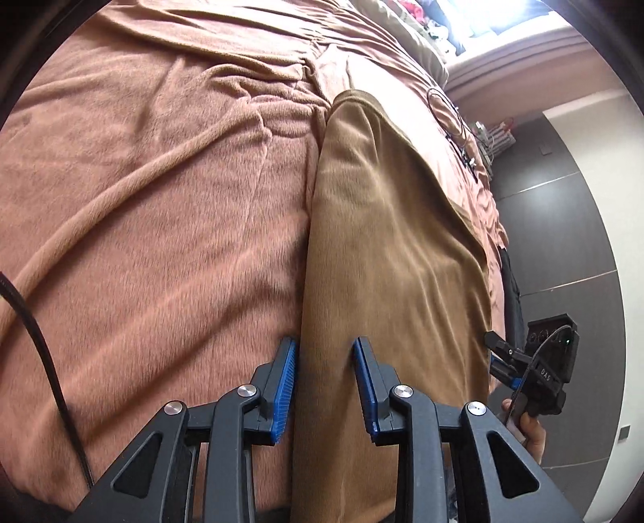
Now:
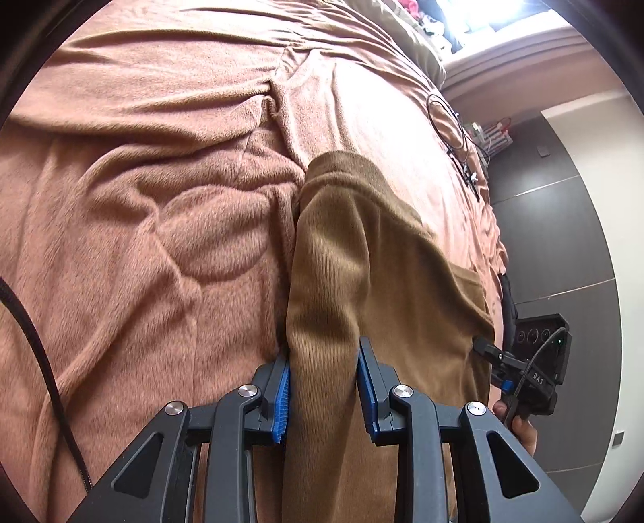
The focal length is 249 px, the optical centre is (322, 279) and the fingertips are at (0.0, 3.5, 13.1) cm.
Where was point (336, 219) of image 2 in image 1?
[351, 116]
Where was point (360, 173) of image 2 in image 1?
[366, 99]
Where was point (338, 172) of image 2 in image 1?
[352, 96]
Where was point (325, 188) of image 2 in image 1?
[344, 103]
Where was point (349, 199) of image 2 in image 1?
[359, 108]
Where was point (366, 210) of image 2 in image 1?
[371, 116]
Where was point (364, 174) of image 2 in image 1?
[369, 100]
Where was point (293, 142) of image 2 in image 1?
[323, 90]
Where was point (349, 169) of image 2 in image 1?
[359, 96]
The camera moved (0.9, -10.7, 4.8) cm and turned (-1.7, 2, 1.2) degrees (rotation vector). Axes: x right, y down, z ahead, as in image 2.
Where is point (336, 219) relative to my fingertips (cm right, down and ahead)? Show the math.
Same point in image 1: (351, 116)
Lens distortion: too large to triangulate
Estimated depth ≈ 11.4 cm
Right of the camera = (x − centre x) × depth ÷ focal length = (336 − 322) × 11.4 ÷ 249 = 0.6 cm
Down from the camera = (y − centre y) × depth ÷ focal length = (219 − 279) × 11.4 ÷ 249 = -2.7 cm
From the fingertips = (right, down, depth) − fingertips = (0.6, -2.7, 11.4) − (0.0, 3.5, 13.1) = (0.6, -6.2, -1.7) cm
If I closed now, would that point be between the fingertips? no
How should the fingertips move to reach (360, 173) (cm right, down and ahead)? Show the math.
Same point in image 1: (366, 99)
Lens distortion: too large to triangulate
Estimated depth ≈ 12.6 cm
Right of the camera ≈ 2.0 cm
Down from the camera ≈ -5.8 cm
From the fingertips = (right, down, depth) − fingertips = (2.0, -5.8, 12.6) − (0.0, 3.5, 13.1) = (2.0, -9.3, -0.5) cm
If I closed now, would that point be between the fingertips? no
